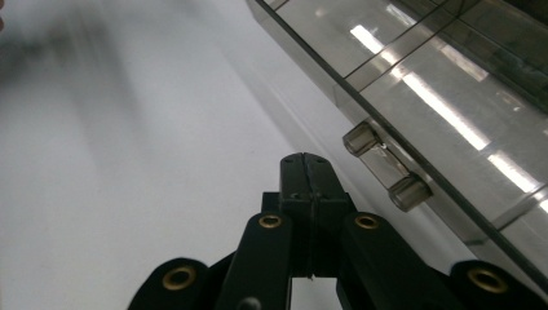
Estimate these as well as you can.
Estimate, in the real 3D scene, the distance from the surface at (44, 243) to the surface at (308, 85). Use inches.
~7.5 inches
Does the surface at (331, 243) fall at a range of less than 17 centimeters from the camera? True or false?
true
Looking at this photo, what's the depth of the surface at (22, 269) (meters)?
~0.171 meters
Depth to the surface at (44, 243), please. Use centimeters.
~17.4 centimeters
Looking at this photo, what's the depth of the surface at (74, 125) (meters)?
~0.208 meters
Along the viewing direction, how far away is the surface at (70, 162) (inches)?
~7.7 inches
